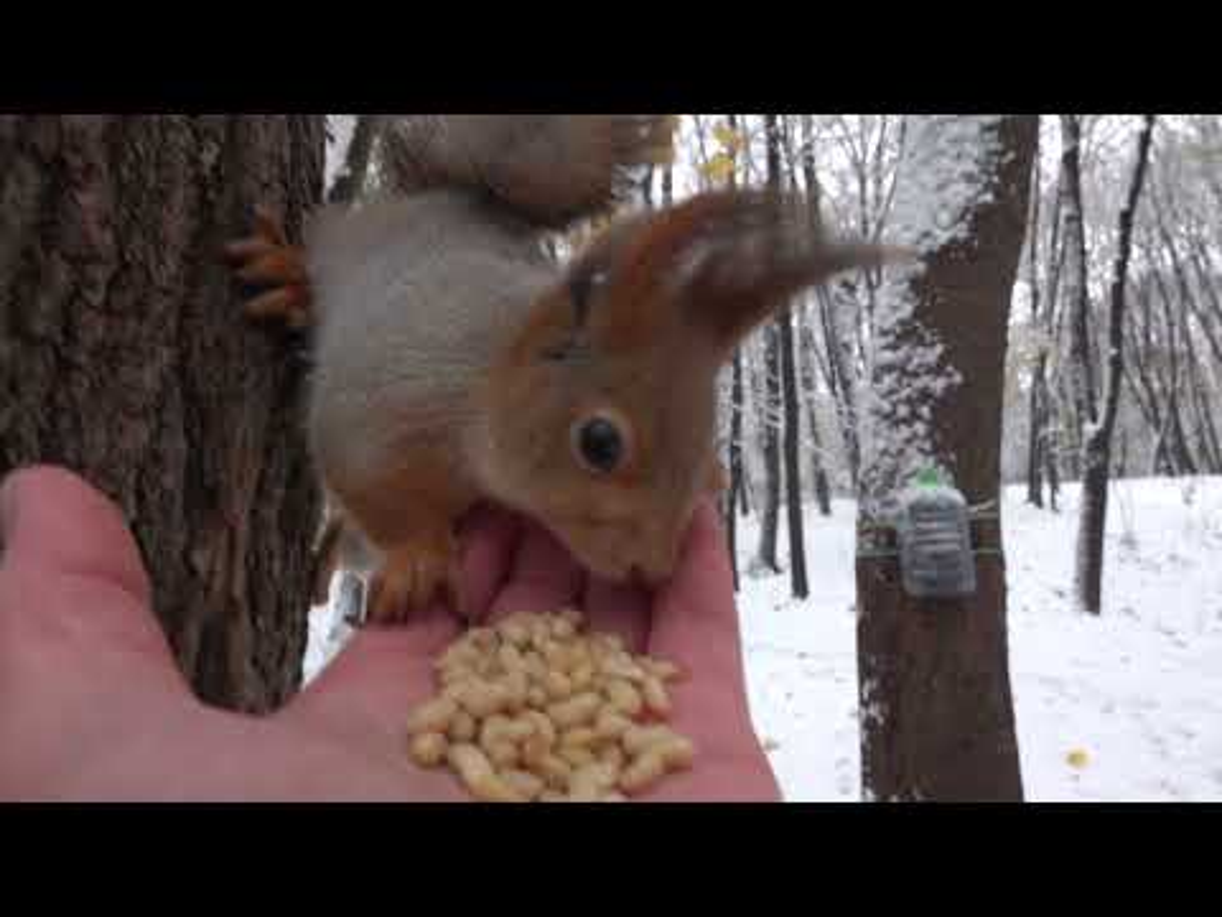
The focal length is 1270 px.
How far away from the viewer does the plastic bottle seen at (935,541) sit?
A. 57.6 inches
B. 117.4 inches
B. 117.4 inches
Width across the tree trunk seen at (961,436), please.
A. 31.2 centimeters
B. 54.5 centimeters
A. 31.2 centimeters
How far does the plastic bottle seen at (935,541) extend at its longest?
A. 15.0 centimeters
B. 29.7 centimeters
B. 29.7 centimeters
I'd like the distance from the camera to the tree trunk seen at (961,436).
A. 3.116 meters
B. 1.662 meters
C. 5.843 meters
A. 3.116 meters
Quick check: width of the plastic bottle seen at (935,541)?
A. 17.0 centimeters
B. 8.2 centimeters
A. 17.0 centimeters
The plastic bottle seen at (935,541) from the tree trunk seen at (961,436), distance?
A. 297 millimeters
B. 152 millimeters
A. 297 millimeters
